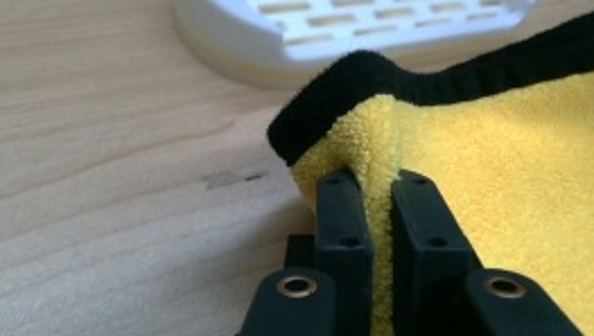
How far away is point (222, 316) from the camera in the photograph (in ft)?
0.402

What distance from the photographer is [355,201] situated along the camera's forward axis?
90 mm

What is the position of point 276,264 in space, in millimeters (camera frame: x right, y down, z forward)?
(-5, 27, 134)

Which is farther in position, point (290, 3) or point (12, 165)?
point (290, 3)

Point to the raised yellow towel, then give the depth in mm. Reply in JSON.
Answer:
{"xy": [568, 206], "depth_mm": 131}

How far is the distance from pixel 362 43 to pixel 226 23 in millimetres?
51

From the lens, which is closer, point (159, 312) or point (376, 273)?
point (376, 273)

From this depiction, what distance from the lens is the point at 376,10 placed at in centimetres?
19.9

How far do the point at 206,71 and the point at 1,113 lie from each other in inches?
2.45

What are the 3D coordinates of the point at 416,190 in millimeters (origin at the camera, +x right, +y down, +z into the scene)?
(23, 4, 93)

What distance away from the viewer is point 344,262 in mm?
75

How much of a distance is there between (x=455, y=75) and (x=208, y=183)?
75 mm

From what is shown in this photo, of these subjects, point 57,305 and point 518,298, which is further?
point 57,305

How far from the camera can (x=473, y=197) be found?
12.1 centimetres

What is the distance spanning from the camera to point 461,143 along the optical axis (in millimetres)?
124

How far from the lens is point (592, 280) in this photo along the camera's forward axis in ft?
0.413

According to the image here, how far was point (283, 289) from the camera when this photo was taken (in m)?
0.070

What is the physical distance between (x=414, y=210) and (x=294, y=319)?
0.111ft
